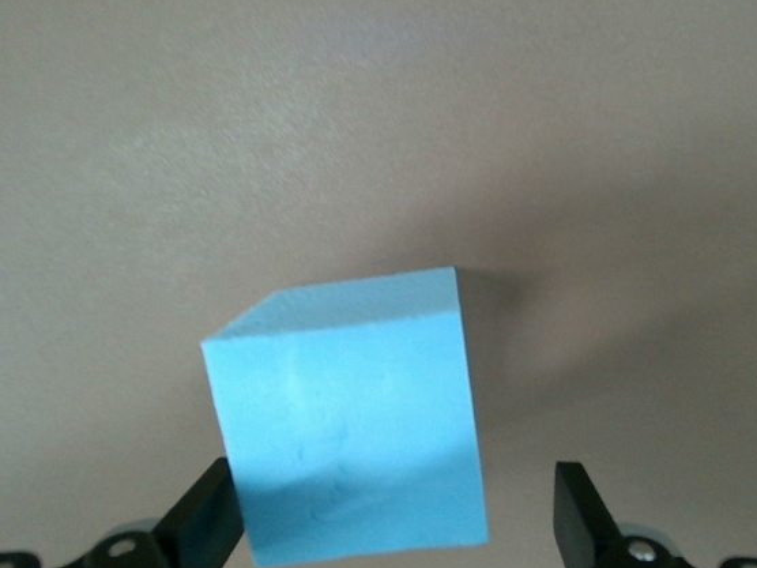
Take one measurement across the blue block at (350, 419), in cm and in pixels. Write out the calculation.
Physical span ~ 5.5 cm
Edge pixels: (223, 435), (471, 404)
Span in the image = sqrt((471 - 223)**2 + (435 - 404)**2) = 250 px
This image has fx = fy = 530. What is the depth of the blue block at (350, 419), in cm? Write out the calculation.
Depth = focal length * physical span / span in the image = 530 * 5.5 / 250 = 11.7 cm
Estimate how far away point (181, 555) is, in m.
0.114
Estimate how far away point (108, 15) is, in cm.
16.5
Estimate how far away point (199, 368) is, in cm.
18.4
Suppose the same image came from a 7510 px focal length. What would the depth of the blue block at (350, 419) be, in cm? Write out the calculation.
Depth = focal length * physical span / span in the image = 7510 * 5.5 / 250 = 165.2 cm
